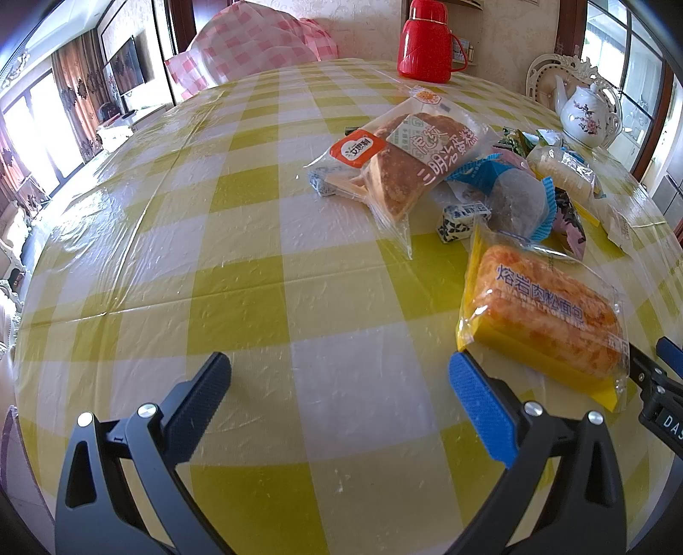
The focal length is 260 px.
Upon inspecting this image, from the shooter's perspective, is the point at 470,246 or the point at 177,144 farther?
the point at 177,144

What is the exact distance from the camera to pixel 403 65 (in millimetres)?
478

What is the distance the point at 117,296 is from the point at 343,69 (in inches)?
28.82

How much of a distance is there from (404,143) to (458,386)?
13.4 centimetres

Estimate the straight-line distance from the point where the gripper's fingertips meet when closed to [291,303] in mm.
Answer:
35

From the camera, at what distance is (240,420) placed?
0.10 metres

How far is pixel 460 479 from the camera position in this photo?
0.269 ft

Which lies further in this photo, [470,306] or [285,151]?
[285,151]

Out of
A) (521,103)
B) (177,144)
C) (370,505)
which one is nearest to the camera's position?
(370,505)

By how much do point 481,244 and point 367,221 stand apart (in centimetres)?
7.7

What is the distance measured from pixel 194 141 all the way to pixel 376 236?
0.971 feet

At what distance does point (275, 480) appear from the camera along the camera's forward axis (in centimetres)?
8.5

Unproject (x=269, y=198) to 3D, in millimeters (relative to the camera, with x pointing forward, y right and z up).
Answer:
(190, -54, 63)

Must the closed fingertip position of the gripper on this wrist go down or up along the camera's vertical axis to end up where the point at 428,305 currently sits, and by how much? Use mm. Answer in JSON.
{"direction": "up", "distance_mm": 22}

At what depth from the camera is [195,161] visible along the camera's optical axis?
242mm

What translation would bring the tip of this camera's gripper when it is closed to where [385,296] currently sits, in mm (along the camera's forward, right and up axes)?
(8, 24, 27)

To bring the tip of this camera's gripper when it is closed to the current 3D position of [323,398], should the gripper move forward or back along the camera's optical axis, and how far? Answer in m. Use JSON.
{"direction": "back", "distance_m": 0.023}

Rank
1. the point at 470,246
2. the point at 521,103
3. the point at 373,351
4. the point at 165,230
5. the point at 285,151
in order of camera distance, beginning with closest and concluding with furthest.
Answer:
the point at 373,351 → the point at 470,246 → the point at 165,230 → the point at 285,151 → the point at 521,103

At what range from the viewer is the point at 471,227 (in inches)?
5.99

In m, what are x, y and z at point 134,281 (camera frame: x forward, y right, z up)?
(0.146, -0.148, 0.000)

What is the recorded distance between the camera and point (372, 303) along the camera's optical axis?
13.6 cm

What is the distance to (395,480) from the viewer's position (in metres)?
0.09

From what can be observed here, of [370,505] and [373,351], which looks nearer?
[370,505]

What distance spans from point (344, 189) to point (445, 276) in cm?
8.3

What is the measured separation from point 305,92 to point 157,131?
294 mm

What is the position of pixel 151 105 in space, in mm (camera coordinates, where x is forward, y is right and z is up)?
(2013, -2301, 2135)

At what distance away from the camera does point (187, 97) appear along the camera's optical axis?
0.78m
